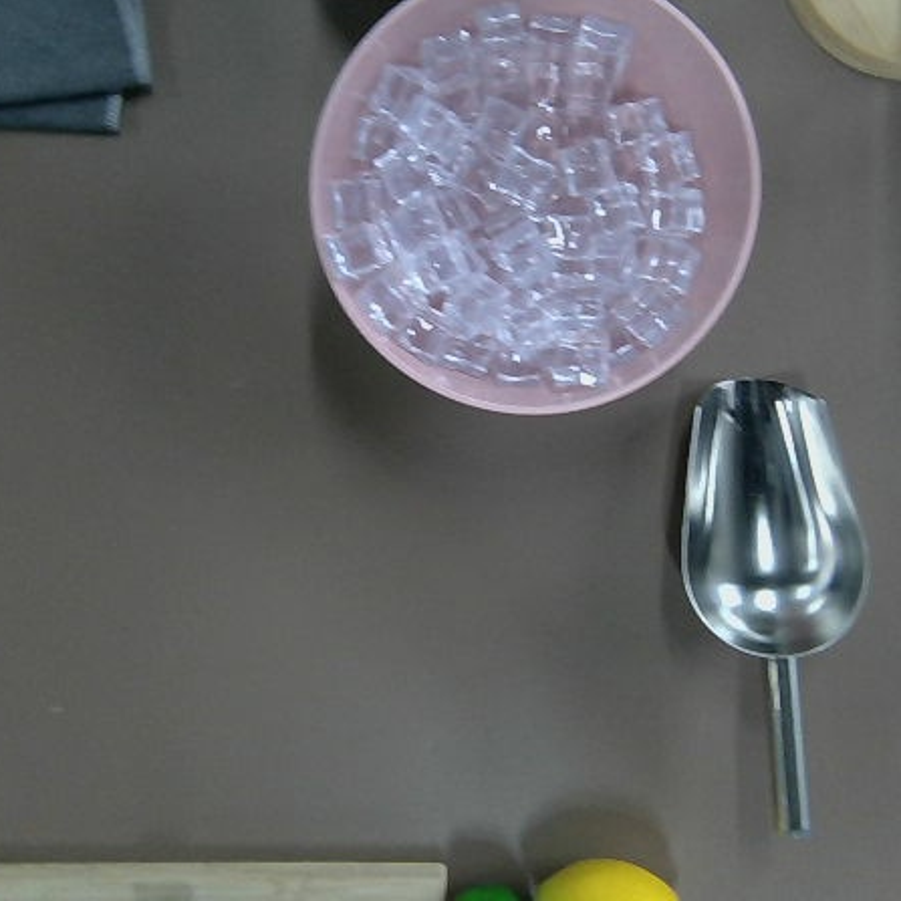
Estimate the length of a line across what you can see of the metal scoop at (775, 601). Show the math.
Physical size ≈ 22.1 cm
Edge pixels: (775, 381), (775, 799)
Size in pixels = 799 − 381 = 418 px
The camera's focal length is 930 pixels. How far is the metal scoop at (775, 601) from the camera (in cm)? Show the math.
Depth = focal length × physical size / size in pixels = 930 × 22.1 / 418 = 49.2 cm
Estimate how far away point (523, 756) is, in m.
0.53
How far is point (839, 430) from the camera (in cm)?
52.3
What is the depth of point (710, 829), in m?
0.54
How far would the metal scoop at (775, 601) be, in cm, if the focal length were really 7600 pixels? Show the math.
Depth = focal length × physical size / size in pixels = 7600 × 22.1 / 418 = 401.8 cm
